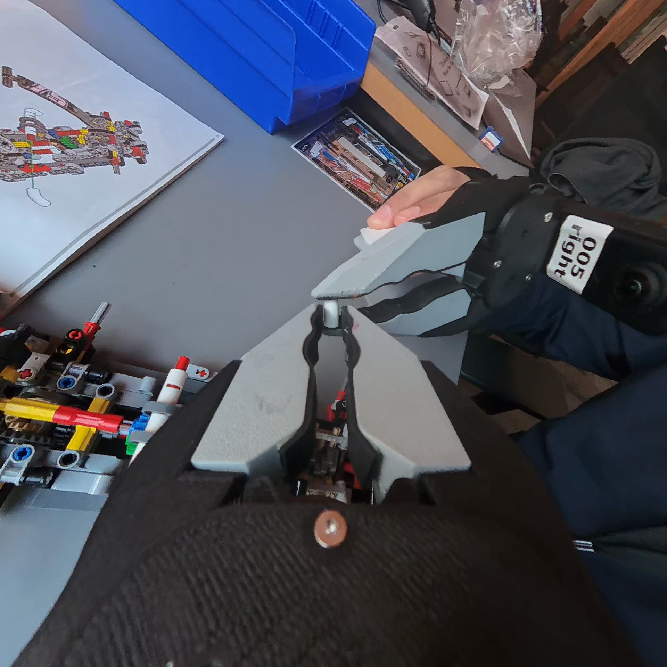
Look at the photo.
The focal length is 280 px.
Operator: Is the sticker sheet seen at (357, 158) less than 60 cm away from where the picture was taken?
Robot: yes
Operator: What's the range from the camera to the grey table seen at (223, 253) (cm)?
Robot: 24
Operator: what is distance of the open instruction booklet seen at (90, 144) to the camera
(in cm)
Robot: 22
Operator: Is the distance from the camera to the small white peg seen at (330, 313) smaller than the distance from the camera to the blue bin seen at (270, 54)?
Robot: yes
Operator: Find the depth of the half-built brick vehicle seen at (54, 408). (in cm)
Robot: 12
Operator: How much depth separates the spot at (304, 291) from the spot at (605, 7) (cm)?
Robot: 347
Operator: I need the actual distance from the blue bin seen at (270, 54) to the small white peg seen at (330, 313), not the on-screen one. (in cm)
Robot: 30
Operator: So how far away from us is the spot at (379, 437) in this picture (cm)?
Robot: 7
